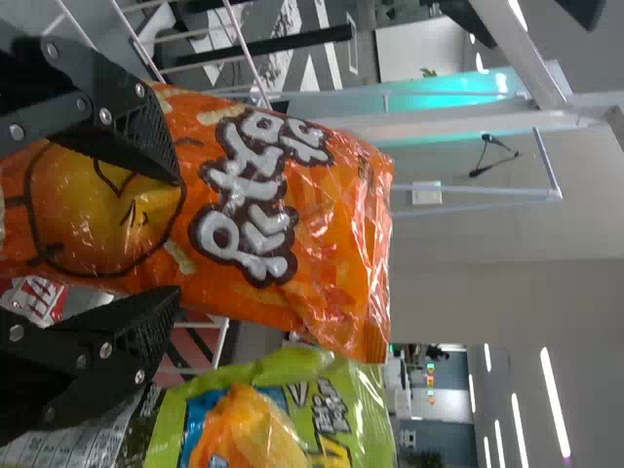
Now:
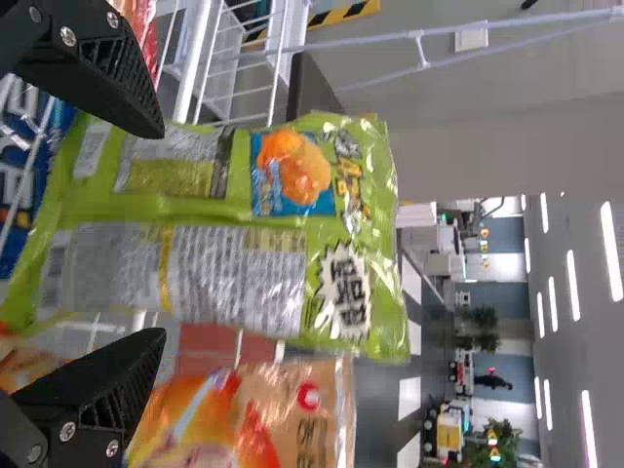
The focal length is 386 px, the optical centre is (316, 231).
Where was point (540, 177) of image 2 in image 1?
[491, 329]
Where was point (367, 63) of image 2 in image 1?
hidden
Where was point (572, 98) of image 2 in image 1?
[520, 261]
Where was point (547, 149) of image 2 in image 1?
[497, 303]
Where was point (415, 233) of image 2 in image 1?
hidden
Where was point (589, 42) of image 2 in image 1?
[529, 213]
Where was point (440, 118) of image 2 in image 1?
[397, 264]
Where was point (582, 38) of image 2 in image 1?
[523, 208]
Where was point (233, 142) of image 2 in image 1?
[155, 424]
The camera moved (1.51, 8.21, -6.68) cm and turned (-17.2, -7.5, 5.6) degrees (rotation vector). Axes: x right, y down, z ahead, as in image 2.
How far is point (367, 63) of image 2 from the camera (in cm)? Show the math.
In image 1: hidden, so can't triangulate
Depth by eye ≈ 160.6 cm
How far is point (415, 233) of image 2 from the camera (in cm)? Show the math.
In image 1: hidden, so can't triangulate
Depth by eye ≈ 586.5 cm
